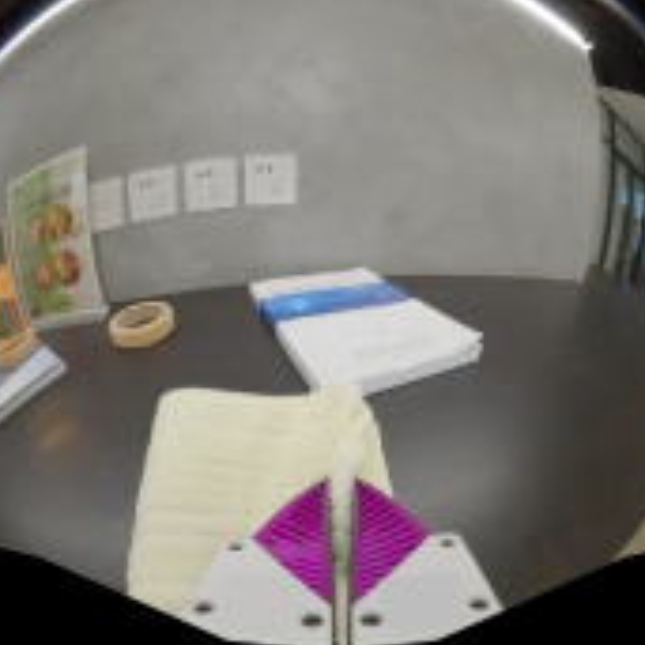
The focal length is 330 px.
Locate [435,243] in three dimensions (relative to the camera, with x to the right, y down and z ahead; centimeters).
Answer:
(23.1, -16.7, 64.1)

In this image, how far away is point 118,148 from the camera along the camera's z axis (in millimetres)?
426

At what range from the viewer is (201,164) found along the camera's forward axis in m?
0.480

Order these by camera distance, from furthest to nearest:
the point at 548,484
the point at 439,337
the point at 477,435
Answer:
the point at 439,337
the point at 477,435
the point at 548,484

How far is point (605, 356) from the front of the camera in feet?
1.261

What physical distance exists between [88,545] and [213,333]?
0.317m

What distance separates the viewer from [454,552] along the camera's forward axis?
77 mm

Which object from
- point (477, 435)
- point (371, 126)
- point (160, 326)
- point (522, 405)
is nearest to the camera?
point (477, 435)

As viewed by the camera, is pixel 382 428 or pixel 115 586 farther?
pixel 382 428

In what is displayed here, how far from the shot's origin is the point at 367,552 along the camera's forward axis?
0.085 m

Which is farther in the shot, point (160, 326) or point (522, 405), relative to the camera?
point (160, 326)

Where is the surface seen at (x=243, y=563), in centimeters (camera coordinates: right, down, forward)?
(-2.5, 7.1, 7.7)

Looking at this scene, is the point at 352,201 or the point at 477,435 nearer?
the point at 477,435

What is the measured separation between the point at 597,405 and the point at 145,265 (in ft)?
2.375

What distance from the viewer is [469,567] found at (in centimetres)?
6.8

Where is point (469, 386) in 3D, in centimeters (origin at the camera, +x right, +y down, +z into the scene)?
(16.0, 6.7, 32.9)

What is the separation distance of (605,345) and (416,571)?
23.16 inches

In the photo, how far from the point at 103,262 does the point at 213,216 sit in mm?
225

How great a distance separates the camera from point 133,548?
126mm

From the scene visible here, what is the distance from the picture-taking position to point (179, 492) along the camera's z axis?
0.529ft

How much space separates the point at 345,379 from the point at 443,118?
0.556 meters

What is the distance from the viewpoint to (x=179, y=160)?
469 mm

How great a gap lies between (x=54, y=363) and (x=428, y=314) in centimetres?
52.2
